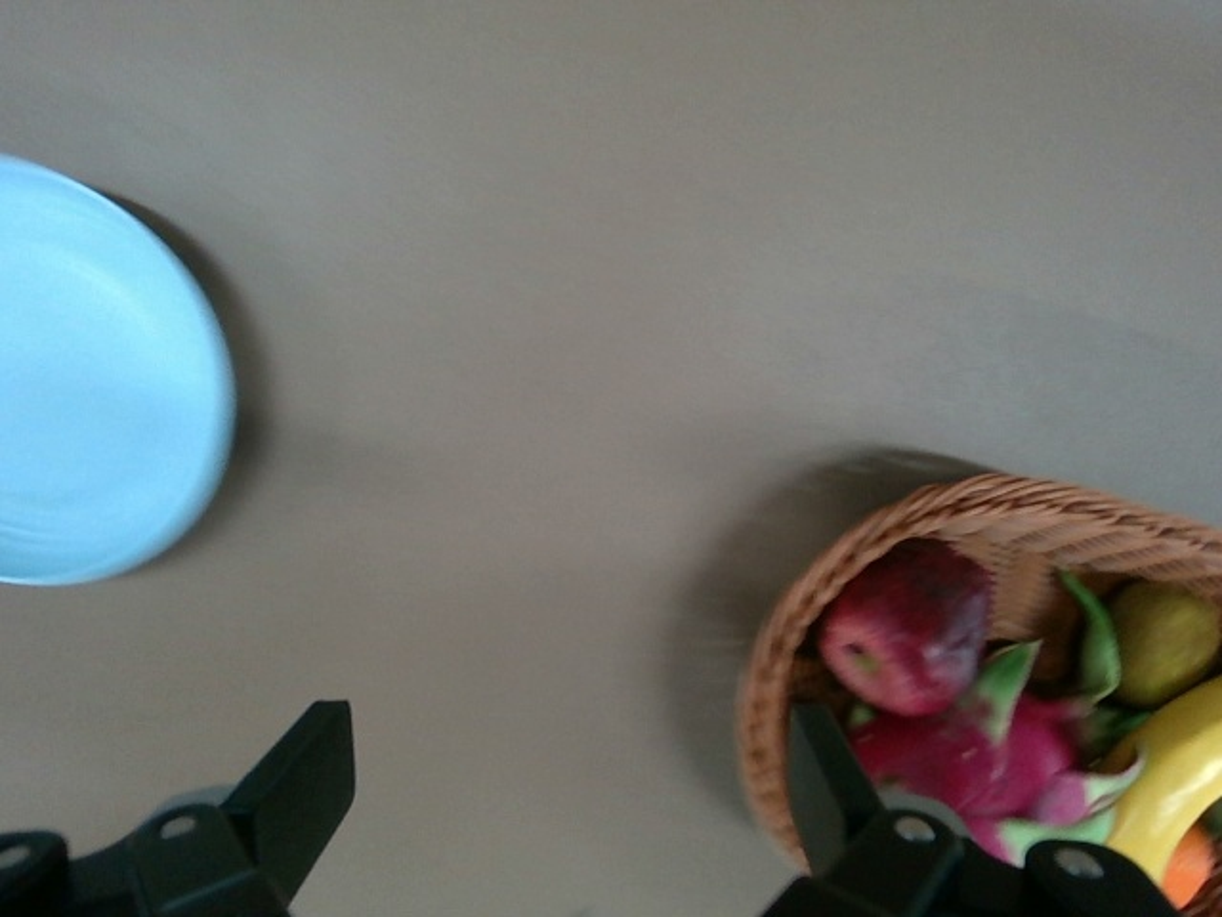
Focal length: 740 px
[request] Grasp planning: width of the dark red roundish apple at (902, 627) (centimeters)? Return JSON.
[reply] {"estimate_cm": 7.1}
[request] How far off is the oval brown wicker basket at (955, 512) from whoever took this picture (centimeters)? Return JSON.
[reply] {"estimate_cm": 34.2}
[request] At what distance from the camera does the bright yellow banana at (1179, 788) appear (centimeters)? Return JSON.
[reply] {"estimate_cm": 35.5}
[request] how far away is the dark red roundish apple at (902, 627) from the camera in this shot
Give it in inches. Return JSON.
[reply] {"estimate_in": 13.1}
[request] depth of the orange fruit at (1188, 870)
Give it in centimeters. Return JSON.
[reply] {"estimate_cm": 38.2}
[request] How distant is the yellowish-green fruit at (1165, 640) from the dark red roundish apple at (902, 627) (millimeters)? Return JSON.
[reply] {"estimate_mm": 160}
